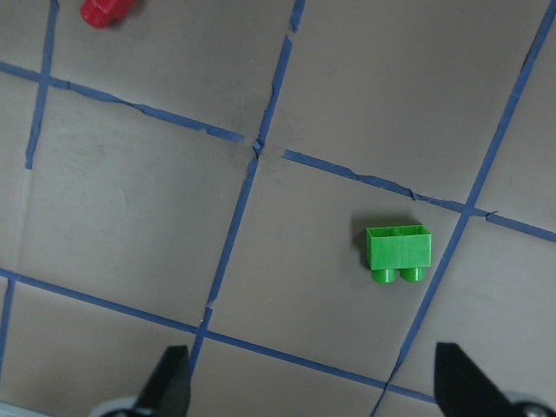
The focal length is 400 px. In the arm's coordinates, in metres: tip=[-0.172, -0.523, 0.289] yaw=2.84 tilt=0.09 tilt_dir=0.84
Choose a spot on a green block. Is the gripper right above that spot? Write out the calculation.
Green block: at (399, 253)
Going straight down, the gripper lands at: (301, 209)
Error right in the picture ≈ 0.102 m
Error up in the picture ≈ -0.041 m
Picture right, in the arm's axes = (cos(yaw), sin(yaw)) = (cos(2.84), sin(2.84)) = (-0.955, 0.297)
Picture up, in the arm's axes = (-sin(yaw), cos(yaw)) = (-0.297, -0.955)
Move = error right * picture right + error up * picture up = 0.102 * (-0.955, 0.297) + (-0.041) * (-0.297, -0.955) = (-0.085, 0.069) m
Target = tip + move = (-0.172, -0.523) + (-0.085, 0.069) = (-0.257, -0.454) m
Length of the move = sqrt((-0.085)^2 + 0.069^2) = 0.109 m
Lined up (within 0.02 m)? 0.109 >= 0.02, so no
